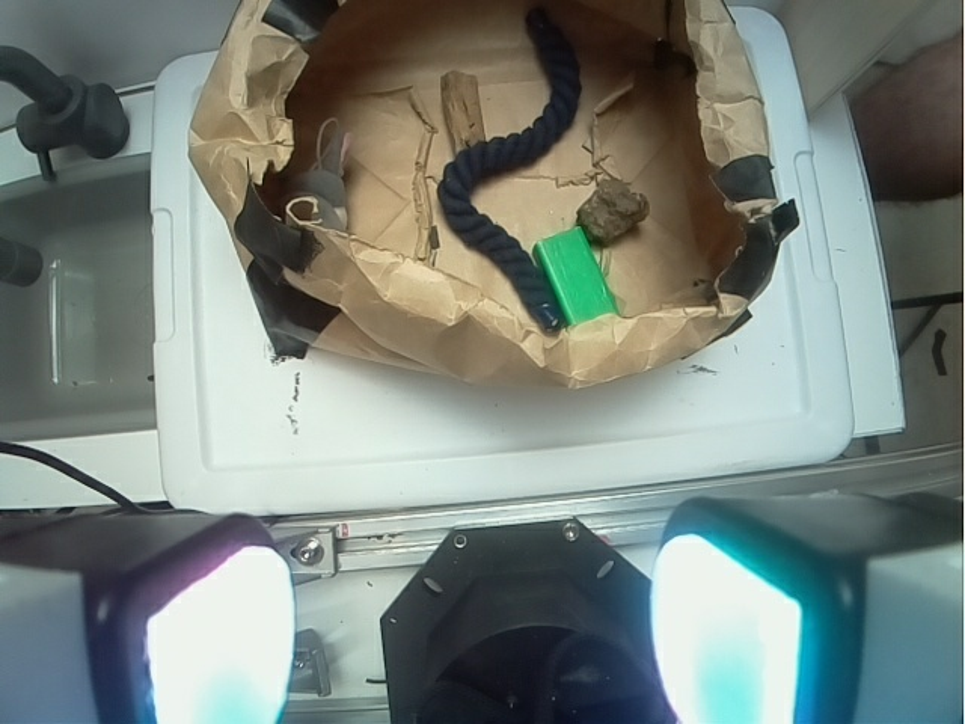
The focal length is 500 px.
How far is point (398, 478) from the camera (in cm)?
28.7
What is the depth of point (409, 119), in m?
0.307
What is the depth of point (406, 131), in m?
0.306
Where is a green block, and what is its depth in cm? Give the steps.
Location: (575, 276)
Opposite edges: (553, 289), (599, 267)
Size in pixels = √((599 − 553)² + (289 − 267)²) = 51 px
Real size ≈ 2.9 cm
Distance from the camera = focal length × real size ÷ size in pixels = 500 × 2.9 ÷ 51 = 28.4 cm
